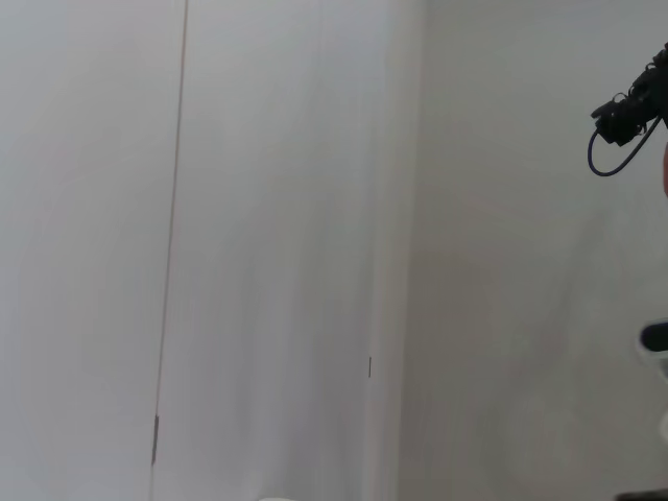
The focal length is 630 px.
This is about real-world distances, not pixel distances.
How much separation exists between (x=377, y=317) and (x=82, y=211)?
903 mm

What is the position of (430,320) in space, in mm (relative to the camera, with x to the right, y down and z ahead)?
(265, 172, 1625)

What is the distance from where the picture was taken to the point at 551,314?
5.092ft

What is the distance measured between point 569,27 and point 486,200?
478 millimetres

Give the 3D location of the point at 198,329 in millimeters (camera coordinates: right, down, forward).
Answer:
(-127, 75, 634)

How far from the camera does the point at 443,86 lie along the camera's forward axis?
66.21 inches

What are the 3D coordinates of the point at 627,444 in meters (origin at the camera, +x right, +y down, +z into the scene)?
(0.693, 0.439, 1.479)

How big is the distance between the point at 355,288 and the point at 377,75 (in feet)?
1.391

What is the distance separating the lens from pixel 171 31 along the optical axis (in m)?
0.578

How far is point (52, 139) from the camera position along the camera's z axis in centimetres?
44.7

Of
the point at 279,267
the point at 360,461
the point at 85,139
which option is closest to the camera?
the point at 85,139

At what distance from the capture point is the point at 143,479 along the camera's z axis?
559 millimetres

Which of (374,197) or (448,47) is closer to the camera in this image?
(374,197)

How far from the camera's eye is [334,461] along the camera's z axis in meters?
1.067

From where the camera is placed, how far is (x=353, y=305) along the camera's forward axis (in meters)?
1.142

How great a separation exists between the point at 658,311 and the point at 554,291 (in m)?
0.229

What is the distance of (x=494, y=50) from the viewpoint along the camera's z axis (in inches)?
65.16

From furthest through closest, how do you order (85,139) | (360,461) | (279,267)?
(360,461) → (279,267) → (85,139)

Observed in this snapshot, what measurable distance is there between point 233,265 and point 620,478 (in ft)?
3.969

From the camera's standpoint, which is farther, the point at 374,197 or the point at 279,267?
the point at 374,197

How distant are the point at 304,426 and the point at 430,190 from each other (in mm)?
900

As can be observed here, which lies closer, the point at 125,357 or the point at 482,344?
the point at 125,357

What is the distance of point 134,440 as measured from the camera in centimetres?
54.4
